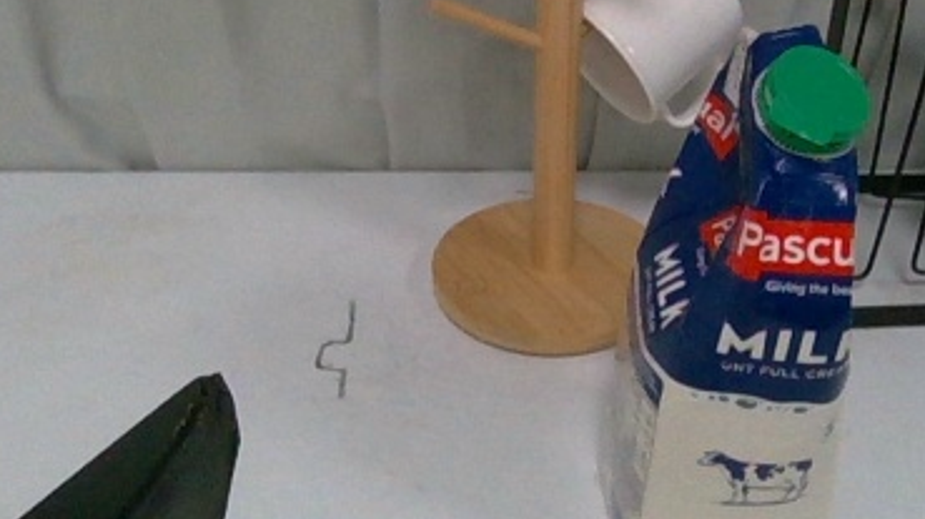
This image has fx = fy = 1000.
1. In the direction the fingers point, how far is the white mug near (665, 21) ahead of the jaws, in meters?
About 0.354 m along the axis.
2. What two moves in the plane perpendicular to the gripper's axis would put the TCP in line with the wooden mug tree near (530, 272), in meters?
Move 0.010 m to the left and 0.234 m down.
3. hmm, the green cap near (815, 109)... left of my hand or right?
Should be right.
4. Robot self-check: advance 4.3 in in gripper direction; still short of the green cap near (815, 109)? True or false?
true
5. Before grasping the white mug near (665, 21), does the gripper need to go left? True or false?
false
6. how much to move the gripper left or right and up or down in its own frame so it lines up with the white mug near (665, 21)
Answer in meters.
In the gripper frame, pointing the fingers straight at the white mug near (665, 21) calls for a shift of 0.052 m to the right and 0.099 m down.
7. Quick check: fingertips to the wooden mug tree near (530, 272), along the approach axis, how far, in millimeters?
Estimated 348 mm.
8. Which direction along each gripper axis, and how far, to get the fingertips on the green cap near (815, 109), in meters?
The fingertips will meet the green cap near (815, 109) after a gripper-frame move of 0.069 m to the right, 0.052 m down and 0.170 m forward.
